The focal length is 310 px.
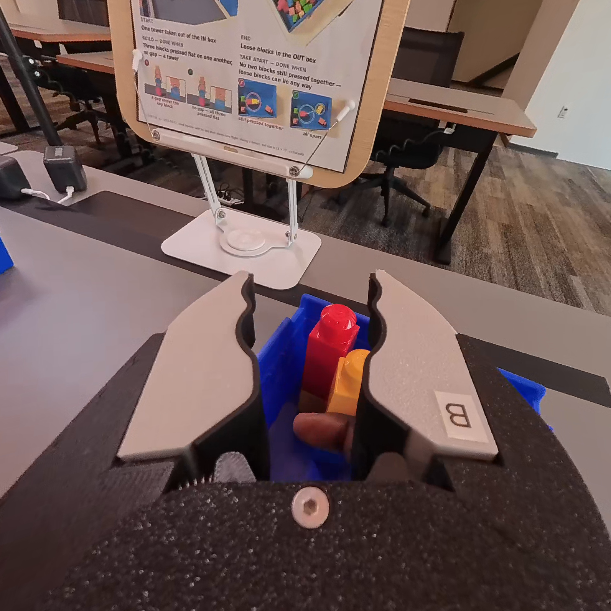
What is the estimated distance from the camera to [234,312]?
3.98 inches

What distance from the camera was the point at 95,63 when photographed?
1.623 meters

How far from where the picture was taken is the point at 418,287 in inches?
18.82

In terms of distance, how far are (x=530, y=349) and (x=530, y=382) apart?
20.4cm

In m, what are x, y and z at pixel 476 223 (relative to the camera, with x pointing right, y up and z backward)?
(1.242, 0.591, -2.162)

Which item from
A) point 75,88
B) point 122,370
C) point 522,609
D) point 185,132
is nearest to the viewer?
point 522,609

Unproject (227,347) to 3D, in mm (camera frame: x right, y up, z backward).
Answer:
(-21, -12, -88)

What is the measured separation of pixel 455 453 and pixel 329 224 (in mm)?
1983

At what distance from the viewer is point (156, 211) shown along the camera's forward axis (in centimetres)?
56.1

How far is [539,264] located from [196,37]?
7.162ft

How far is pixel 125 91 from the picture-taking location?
394 millimetres

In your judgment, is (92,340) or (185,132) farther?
(185,132)

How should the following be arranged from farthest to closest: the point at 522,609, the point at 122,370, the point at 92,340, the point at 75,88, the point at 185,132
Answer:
the point at 75,88
the point at 185,132
the point at 92,340
the point at 122,370
the point at 522,609

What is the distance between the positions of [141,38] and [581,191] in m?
3.869

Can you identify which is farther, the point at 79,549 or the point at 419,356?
the point at 419,356

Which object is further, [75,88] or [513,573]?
[75,88]

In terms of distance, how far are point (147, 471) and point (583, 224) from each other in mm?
3240

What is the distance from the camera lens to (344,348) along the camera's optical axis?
229 mm

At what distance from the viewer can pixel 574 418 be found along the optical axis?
0.337 meters

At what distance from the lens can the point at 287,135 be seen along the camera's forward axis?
0.349 metres

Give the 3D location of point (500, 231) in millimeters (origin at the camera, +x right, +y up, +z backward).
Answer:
(1381, 524, -2108)

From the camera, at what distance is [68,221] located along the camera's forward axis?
51.1 cm
